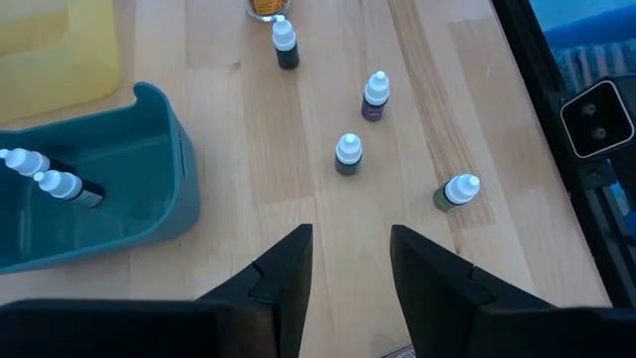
Does the part of the teal bin at pixel (124, 145) lie within pixel columns width / 2 to width?
Answer: no
Would a small rightward step of the gripper, as seen by the wrist camera, shrink its side-to-side gap to the bottle at pixel (63, 184)?
Answer: no
